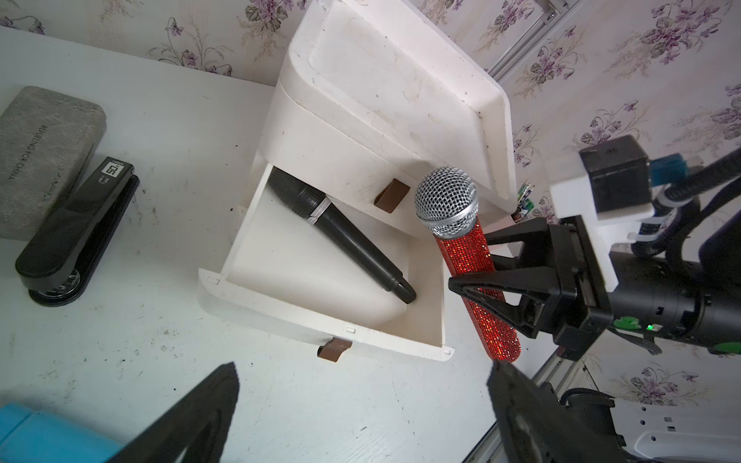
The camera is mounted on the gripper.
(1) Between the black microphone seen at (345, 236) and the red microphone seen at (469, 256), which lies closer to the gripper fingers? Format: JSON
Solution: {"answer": "red microphone"}
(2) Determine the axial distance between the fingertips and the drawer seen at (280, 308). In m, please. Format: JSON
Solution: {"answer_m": 0.092}
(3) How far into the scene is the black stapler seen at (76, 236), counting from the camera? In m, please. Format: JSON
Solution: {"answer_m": 0.237}
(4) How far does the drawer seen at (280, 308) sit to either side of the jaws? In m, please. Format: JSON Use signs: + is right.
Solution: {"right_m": -0.067}
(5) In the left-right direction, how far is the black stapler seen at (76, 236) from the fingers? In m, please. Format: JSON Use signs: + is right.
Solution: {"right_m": -0.264}
